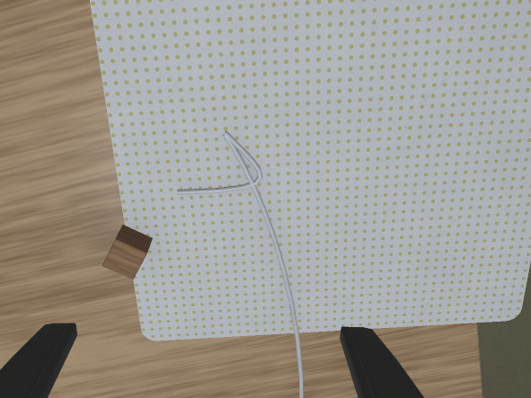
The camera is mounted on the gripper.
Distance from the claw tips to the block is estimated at 248 mm.
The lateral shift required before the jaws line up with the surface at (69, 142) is 127 mm to the left.
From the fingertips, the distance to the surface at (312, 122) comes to 254 mm.
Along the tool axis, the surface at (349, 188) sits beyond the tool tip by 243 mm.
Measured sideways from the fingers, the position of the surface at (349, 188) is 103 mm to the right.
